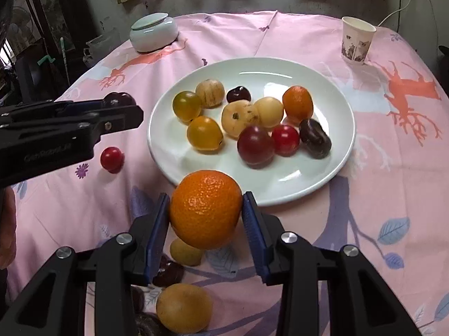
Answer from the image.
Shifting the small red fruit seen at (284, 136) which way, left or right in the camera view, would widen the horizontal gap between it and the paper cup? left
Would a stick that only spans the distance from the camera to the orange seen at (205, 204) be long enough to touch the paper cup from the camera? no
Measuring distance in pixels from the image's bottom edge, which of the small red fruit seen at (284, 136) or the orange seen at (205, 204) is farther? the small red fruit
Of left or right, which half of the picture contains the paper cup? right
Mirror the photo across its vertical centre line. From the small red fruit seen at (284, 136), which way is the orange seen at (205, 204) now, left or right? right
